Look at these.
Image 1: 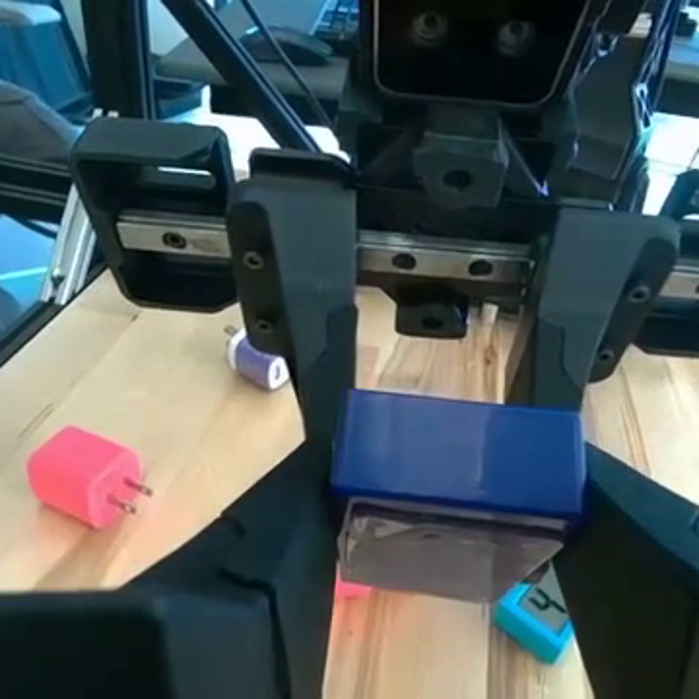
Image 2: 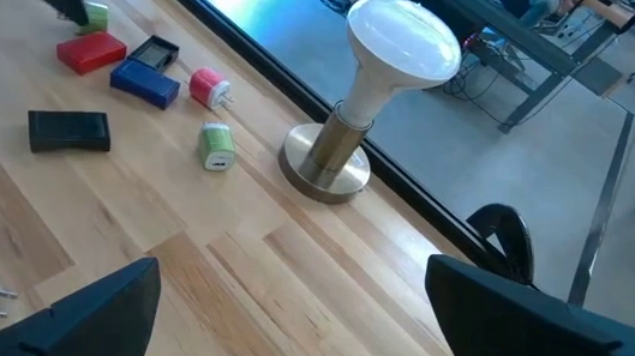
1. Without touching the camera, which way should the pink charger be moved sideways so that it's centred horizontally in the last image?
right
